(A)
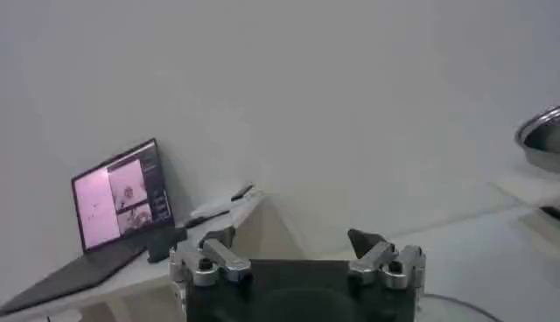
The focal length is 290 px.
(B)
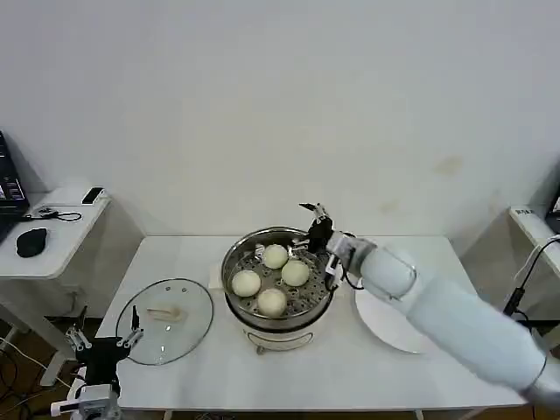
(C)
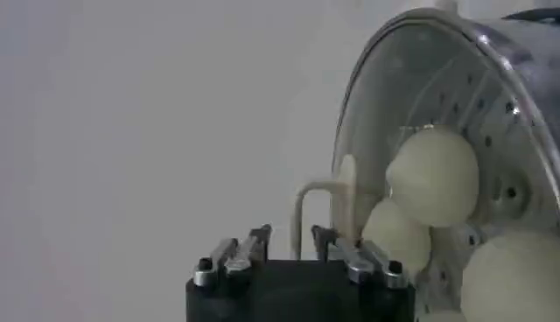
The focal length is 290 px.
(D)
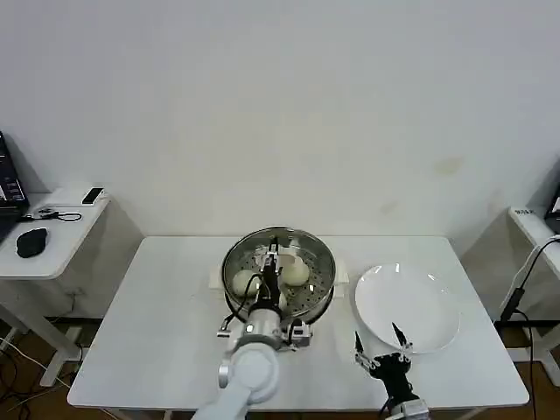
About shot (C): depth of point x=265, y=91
50.9 centimeters from the camera.
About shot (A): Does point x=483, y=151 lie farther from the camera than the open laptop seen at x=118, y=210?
no
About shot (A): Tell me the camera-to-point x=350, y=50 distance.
59.9 centimeters.
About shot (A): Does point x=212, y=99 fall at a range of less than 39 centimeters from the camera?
no
